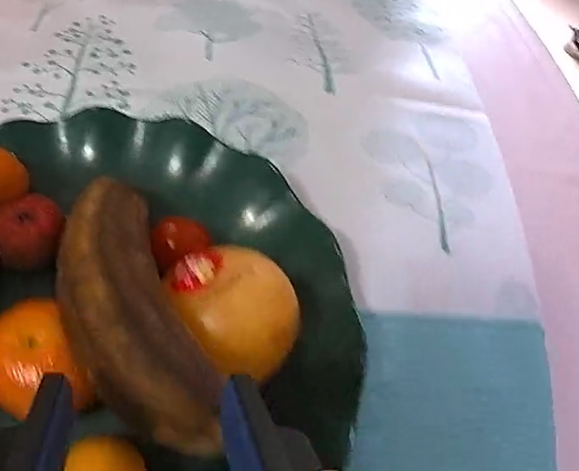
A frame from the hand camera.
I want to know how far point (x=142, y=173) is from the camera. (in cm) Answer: 23.5 cm
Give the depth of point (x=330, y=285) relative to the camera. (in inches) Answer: 8.0 in
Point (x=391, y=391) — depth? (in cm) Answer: 21.0 cm
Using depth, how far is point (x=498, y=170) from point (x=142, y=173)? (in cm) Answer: 21.0 cm
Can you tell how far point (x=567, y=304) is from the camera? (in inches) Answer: 9.8 in
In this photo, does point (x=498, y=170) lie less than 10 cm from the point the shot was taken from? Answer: no
